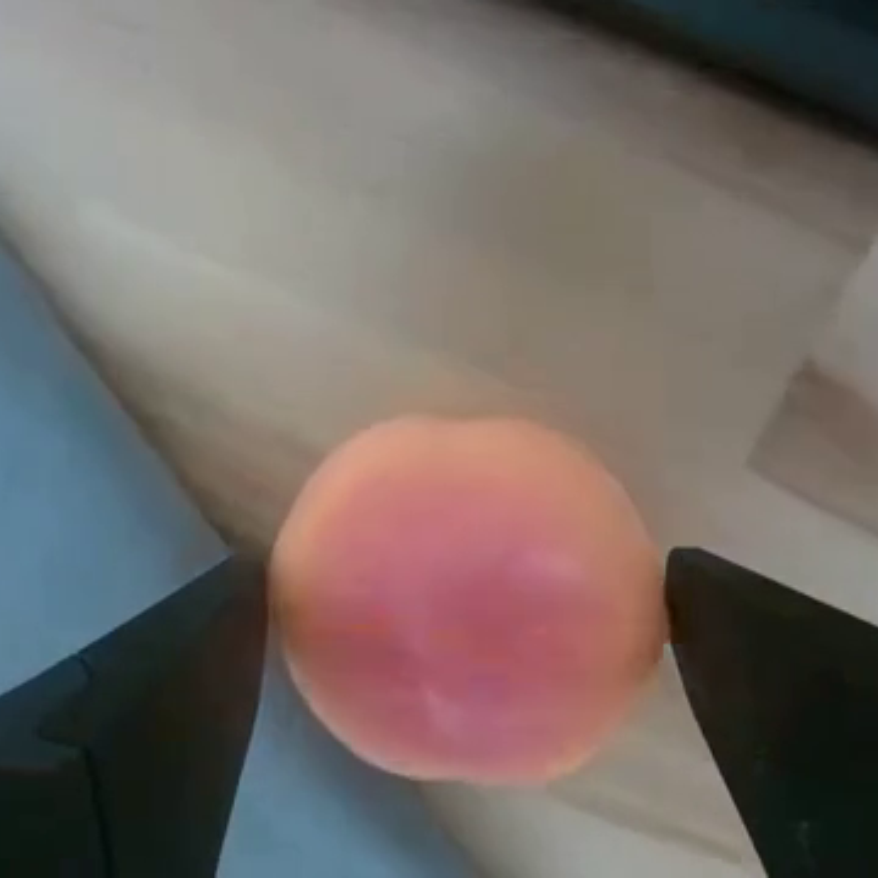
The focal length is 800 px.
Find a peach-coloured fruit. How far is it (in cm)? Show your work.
Position in the image: (462, 593)
Edges: (468, 418), (468, 781)
Apparent size = 781 − 418 = 363 px
Physical size ≈ 4.9 cm
Distance = focal length × physical size ÷ apparent size = 800 × 4.9 ÷ 363 = 10.8 cm
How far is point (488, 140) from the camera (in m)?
0.119
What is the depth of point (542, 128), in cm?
11.7
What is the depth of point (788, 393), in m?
0.121
